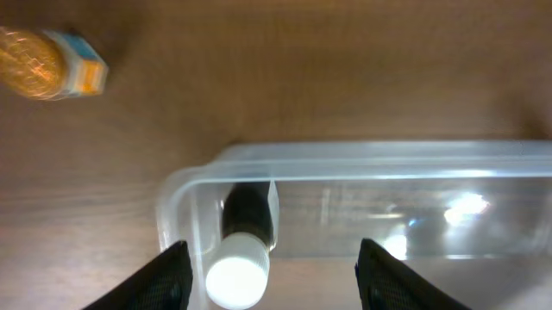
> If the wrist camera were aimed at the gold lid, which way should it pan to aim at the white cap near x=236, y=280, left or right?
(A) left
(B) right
B
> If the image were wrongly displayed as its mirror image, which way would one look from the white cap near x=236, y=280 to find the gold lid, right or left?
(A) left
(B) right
B
